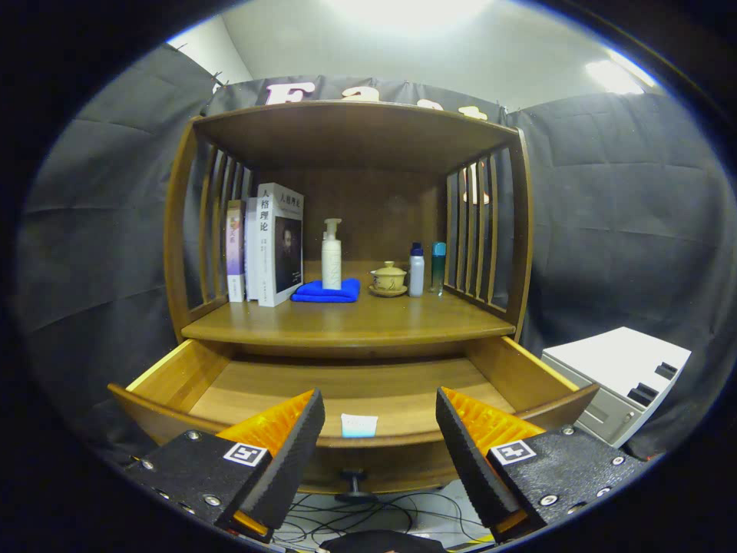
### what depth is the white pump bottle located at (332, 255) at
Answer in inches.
21.0 in.

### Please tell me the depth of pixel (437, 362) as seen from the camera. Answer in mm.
445 mm.

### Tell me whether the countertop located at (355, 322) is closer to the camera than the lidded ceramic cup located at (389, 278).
Yep.

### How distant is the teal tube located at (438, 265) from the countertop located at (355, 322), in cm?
30.0 cm.

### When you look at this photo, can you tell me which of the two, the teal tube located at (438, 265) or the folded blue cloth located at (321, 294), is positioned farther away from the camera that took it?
The teal tube.

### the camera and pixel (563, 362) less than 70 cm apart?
Yep.

